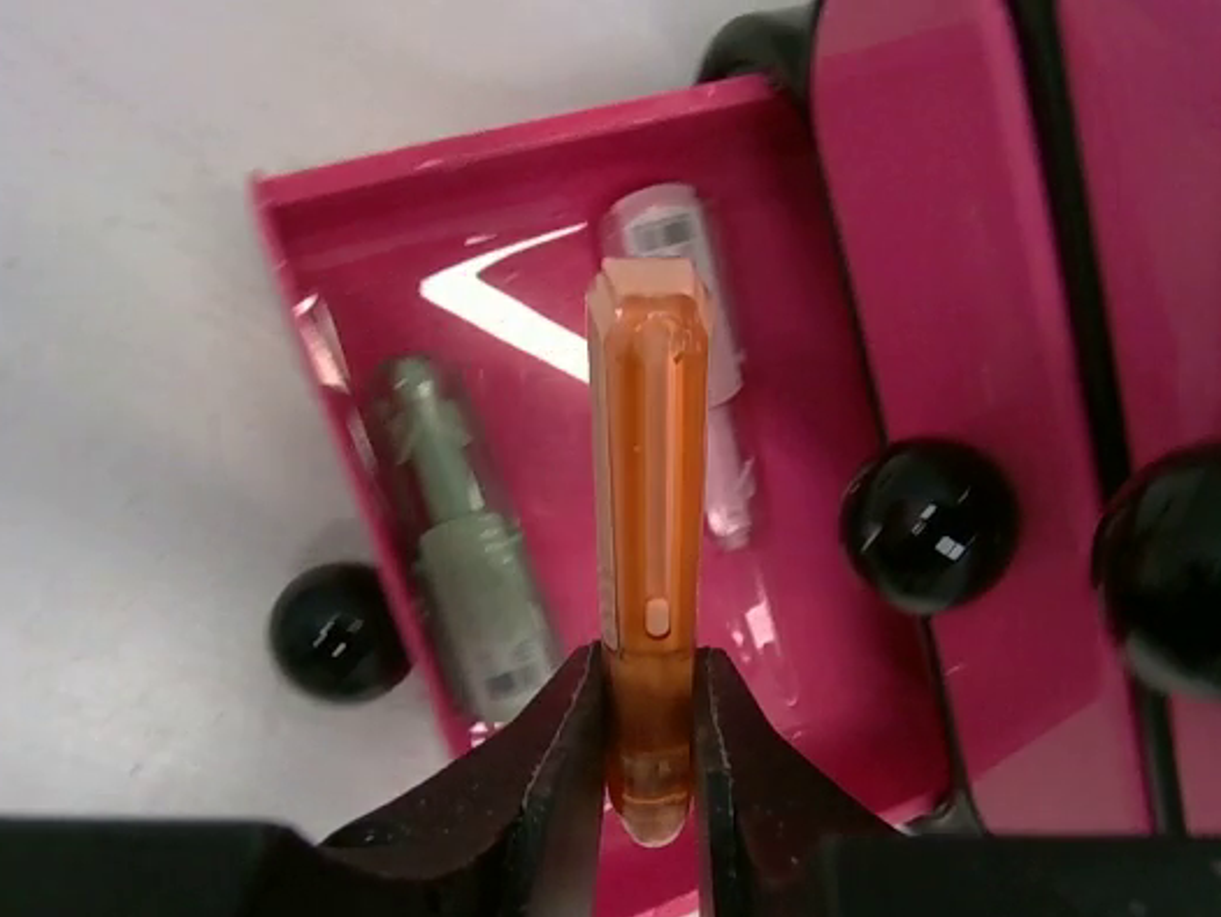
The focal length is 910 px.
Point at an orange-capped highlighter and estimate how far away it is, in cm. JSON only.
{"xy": [646, 305], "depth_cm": 9.7}
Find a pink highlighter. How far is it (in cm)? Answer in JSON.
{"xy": [655, 219], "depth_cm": 19.8}
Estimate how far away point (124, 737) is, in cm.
19.9
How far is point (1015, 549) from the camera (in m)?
0.153
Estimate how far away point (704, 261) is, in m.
0.203
